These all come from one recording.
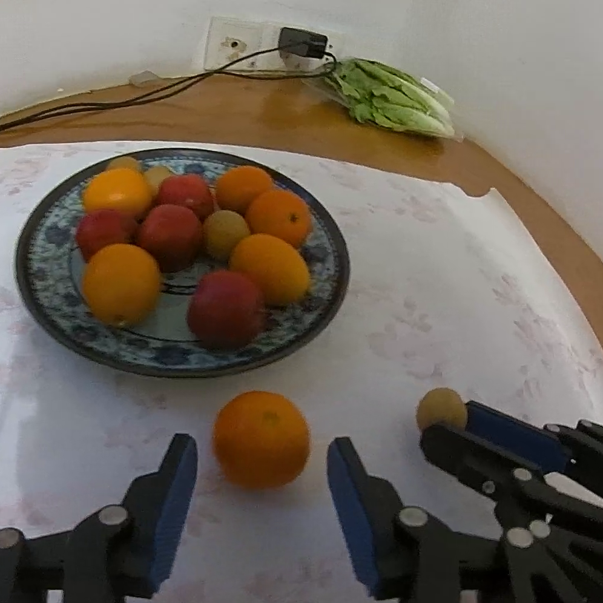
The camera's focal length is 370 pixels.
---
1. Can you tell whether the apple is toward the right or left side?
left
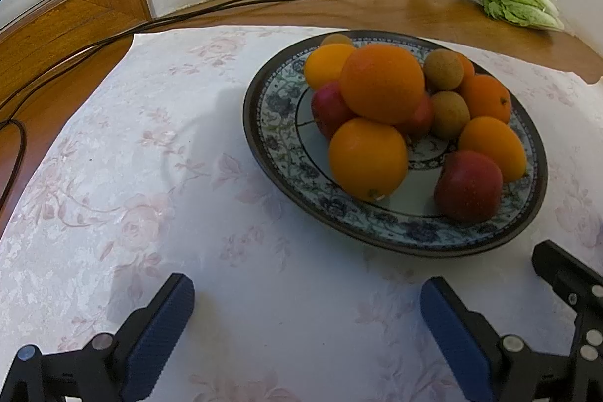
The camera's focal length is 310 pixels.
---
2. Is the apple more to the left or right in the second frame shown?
right
